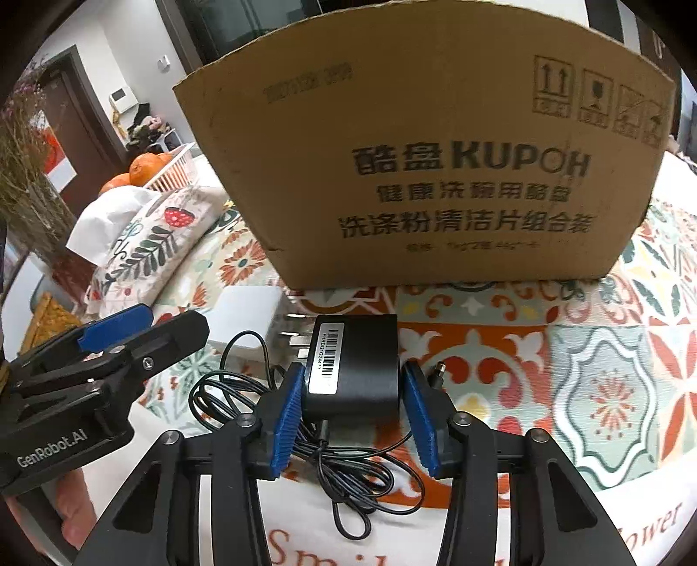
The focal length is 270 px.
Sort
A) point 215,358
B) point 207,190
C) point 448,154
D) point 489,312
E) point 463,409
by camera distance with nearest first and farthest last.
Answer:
point 448,154 → point 463,409 → point 489,312 → point 215,358 → point 207,190

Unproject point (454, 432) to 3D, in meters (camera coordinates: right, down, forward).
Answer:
(0.030, 0.040, 0.069)

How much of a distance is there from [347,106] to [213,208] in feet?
0.83

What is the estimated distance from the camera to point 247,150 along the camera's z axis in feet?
0.31

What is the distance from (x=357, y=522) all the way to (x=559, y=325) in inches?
6.01

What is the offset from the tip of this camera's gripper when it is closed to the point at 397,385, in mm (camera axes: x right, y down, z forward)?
(17, -2, -25)

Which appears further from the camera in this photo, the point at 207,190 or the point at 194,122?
the point at 207,190

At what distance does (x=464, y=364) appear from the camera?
0.13 meters

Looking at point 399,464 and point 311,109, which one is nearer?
point 311,109

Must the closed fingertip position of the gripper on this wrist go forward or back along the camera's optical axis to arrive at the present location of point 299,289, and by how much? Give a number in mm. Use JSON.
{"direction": "forward", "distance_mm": 51}

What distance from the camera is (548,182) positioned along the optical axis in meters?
0.09

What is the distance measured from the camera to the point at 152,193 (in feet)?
0.77

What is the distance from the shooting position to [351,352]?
115 mm

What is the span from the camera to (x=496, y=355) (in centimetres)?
12.7

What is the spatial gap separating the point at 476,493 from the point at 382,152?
0.11 m

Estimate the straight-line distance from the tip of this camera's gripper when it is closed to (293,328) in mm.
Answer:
56

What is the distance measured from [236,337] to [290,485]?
0.289ft

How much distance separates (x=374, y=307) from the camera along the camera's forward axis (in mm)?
164

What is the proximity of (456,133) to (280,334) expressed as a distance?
5.36 inches

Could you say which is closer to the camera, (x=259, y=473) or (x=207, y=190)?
(x=259, y=473)

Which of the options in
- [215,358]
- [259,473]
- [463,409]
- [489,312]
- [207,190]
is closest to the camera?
[259,473]

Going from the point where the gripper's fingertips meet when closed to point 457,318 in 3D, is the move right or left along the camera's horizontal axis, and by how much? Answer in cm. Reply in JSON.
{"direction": "right", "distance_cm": 5.9}

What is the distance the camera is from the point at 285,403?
0.09 metres

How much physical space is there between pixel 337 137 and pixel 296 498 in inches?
6.53

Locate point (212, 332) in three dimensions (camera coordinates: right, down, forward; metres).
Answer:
(-0.089, 0.021, 0.154)

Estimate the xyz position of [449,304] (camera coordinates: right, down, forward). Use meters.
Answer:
(0.057, 0.003, 0.152)

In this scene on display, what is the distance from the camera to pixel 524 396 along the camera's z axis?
0.11 metres
